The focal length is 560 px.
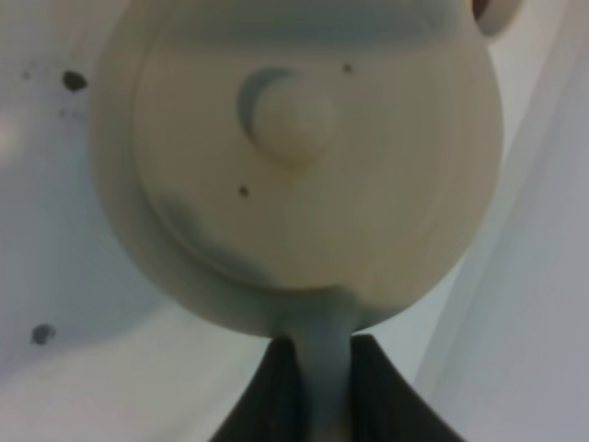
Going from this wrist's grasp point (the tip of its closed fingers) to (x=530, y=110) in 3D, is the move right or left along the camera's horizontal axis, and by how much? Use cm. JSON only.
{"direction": "right", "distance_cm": 16.4}

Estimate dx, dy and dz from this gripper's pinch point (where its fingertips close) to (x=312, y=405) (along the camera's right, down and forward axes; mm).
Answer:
(0, 4, -17)

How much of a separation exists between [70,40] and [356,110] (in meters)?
0.084

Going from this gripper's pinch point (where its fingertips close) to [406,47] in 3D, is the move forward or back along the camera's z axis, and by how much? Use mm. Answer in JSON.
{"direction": "forward", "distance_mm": 27}

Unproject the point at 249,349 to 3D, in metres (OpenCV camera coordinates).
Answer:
(-0.023, 0.063, 0.276)

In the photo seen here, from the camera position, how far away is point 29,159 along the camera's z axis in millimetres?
167

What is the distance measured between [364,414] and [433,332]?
367mm

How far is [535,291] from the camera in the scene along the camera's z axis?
0.433 metres

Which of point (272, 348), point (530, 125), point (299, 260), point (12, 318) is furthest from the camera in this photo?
point (530, 125)

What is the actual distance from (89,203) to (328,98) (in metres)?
0.091

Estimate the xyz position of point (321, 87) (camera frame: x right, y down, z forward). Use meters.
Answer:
(0.006, -0.035, 0.145)

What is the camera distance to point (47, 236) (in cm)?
18.1

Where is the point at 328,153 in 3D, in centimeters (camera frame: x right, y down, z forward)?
(0.8, -1.8, 14.4)

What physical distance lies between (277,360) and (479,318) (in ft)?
1.276

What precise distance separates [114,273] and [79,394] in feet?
0.165

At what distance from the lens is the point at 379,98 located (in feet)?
0.478

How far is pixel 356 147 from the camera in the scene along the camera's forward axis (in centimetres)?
14.5

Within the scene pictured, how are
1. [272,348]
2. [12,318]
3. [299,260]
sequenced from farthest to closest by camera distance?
[12,318]
[299,260]
[272,348]

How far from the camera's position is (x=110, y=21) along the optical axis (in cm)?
16.5

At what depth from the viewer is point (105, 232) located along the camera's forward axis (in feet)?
0.640

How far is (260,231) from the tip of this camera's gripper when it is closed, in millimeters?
36

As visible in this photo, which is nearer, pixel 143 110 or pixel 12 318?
pixel 143 110

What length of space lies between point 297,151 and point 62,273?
0.099 meters

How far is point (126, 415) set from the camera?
0.771 feet

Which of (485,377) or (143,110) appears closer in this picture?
(143,110)

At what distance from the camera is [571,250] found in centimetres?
41.5

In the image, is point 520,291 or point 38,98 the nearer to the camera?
point 38,98
